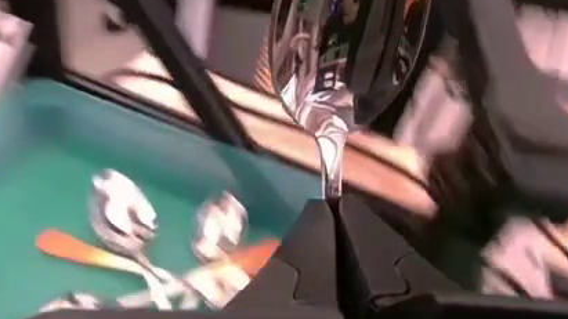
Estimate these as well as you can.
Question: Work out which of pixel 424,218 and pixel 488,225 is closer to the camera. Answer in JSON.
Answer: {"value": "pixel 488,225"}

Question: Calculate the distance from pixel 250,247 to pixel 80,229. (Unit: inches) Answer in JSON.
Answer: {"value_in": 4.9}

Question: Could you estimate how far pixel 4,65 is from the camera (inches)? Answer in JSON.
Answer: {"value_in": 12.7}

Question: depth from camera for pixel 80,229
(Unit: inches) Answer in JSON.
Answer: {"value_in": 12.7}

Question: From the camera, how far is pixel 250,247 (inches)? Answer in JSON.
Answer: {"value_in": 13.0}

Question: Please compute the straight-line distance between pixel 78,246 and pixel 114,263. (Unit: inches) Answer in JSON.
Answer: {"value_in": 1.2}

